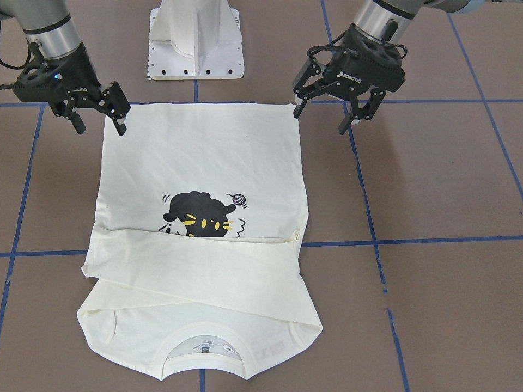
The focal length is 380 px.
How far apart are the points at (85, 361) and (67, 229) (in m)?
0.284
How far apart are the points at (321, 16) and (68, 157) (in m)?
0.851
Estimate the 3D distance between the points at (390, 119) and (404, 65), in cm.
20.4
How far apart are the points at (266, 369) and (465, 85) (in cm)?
95.5
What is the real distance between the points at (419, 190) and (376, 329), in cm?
36.2
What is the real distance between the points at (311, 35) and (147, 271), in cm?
83.4
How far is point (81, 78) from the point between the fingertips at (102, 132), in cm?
13.4
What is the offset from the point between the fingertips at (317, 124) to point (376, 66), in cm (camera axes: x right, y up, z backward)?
3.7, 4.5, 17.3
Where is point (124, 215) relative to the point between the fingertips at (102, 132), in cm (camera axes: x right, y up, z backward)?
1.1, -16.7, -11.6
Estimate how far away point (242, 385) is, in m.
0.723
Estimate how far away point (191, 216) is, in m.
0.858
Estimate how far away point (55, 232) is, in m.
0.839
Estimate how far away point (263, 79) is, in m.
1.044
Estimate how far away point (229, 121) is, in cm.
97.6
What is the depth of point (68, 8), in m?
1.120
